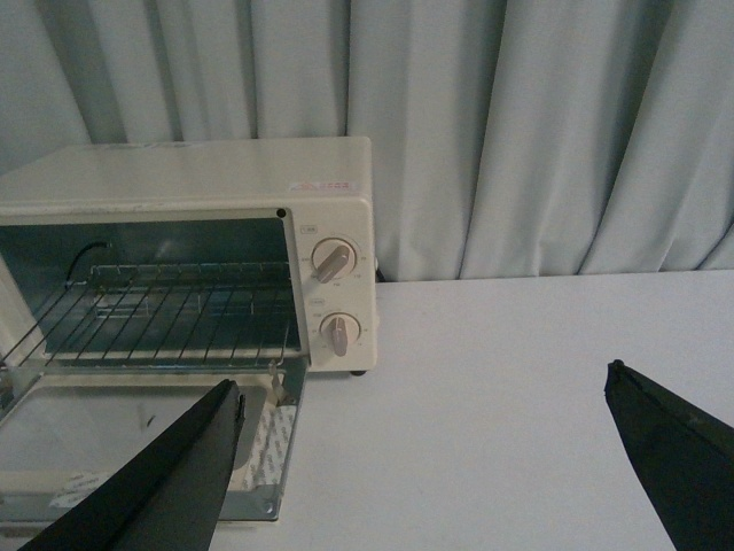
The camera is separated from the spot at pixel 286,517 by 35 centimeters.
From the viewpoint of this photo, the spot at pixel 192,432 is 8 centimeters away.
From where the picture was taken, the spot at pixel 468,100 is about 51 centimeters away.
